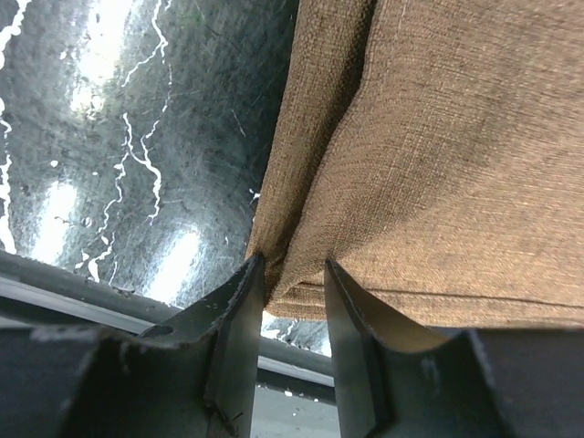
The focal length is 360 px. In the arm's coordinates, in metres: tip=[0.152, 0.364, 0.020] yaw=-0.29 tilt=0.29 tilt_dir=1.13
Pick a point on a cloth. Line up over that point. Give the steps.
Cloth: at (426, 164)
Spot straight below the gripper: (291, 269)
Offset right in the picture ≈ 0.047 m
Offset up in the picture ≈ 0.048 m
Picture right, in the arm's axes = (cos(yaw), sin(yaw)) = (cos(-0.29), sin(-0.29)) = (0.958, -0.286)
Picture up, in the arm's axes = (-sin(yaw), cos(yaw)) = (0.286, 0.958)
Move = offset right × picture right + offset up × picture up = 0.047 × (0.958, -0.286) + 0.048 × (0.286, 0.958) = (0.059, 0.033) m
New position = tip + move = (0.152, 0.364) + (0.059, 0.033) = (0.211, 0.397) m
Length of the move = √(0.059² + 0.033²) = 0.068 m
Lined up to begin with (within 0.02 m)? 0.068 ≥ 0.02, so no
